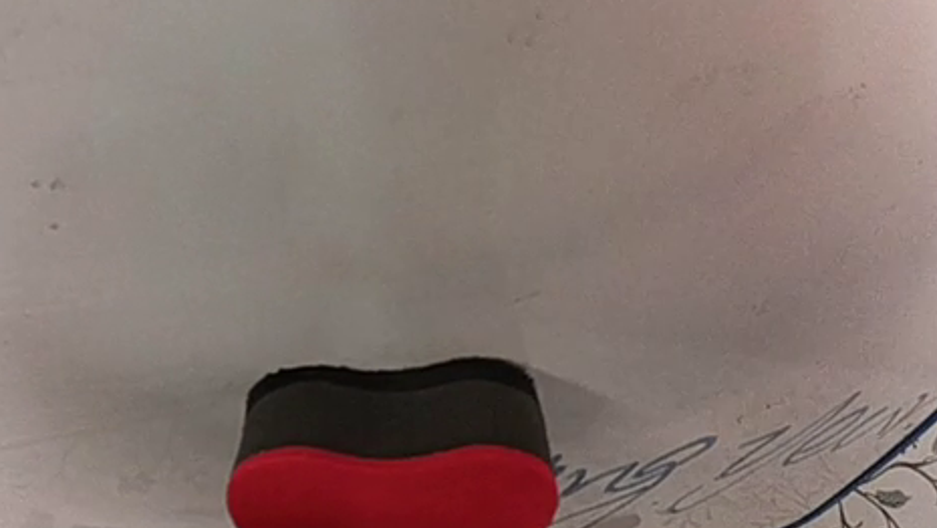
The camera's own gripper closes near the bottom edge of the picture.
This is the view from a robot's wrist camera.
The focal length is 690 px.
**Question:** Which one, up or down in the camera frame, makes the tool point straight at the red block at x=395, y=498?
**Answer:** Up.

